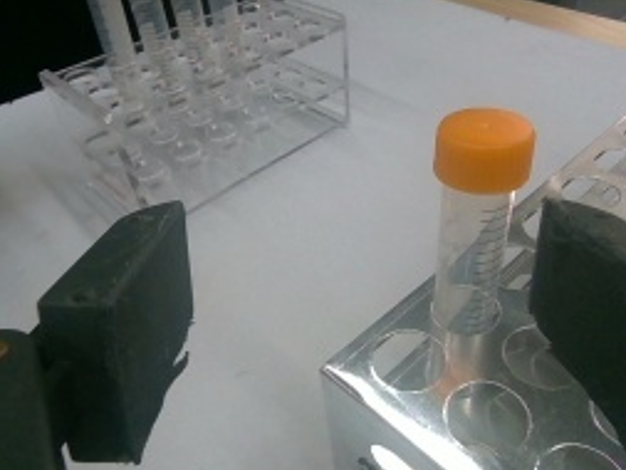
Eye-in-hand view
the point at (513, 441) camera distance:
12 cm
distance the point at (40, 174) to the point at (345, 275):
22 cm
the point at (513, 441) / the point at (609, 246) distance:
6 cm
